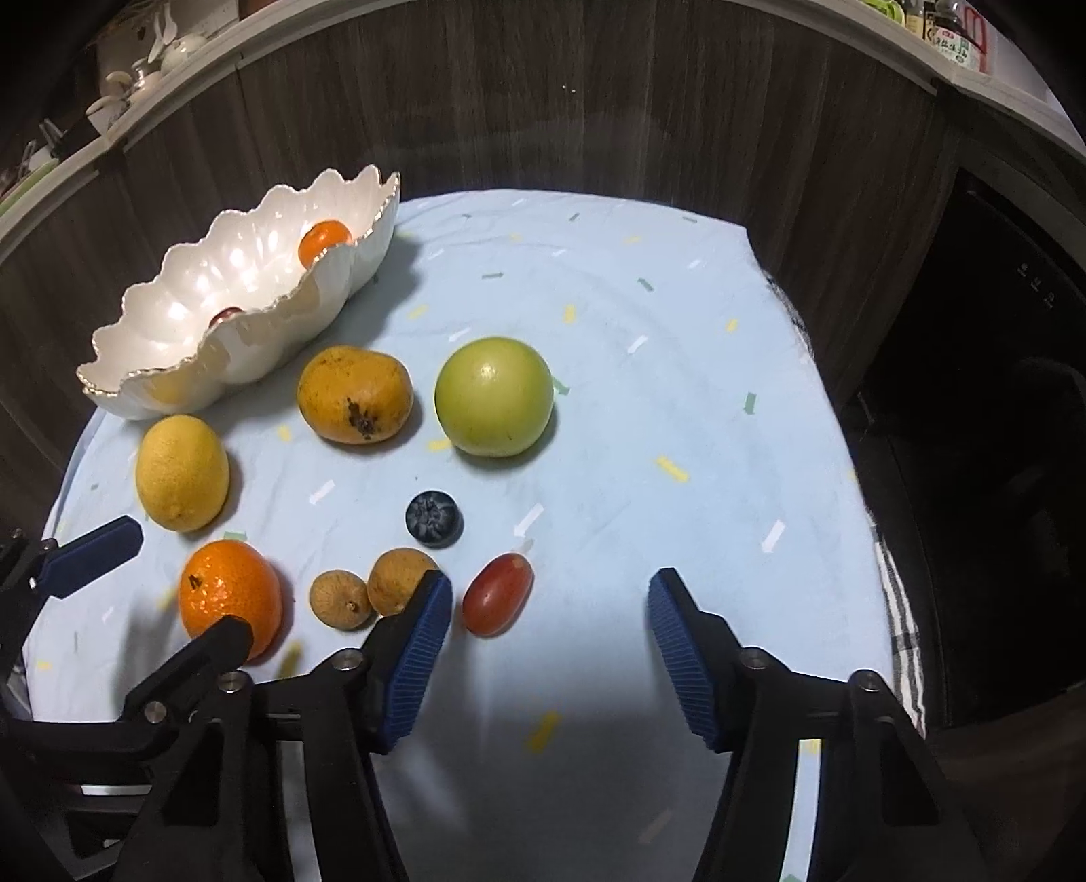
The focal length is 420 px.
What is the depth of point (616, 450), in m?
0.17
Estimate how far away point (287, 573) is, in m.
0.14
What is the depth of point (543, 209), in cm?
31.9
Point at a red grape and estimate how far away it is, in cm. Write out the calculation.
Position in the image: (497, 603)
Endpoints: (473, 579), (521, 611)
Size in pixels = sqrt((521 - 473)^2 + (611 - 579)^2) = 58 px
Physical size ≈ 1.9 cm
Depth = focal length * physical size / size in pixels = 420 * 1.9 / 58 = 13.8 cm
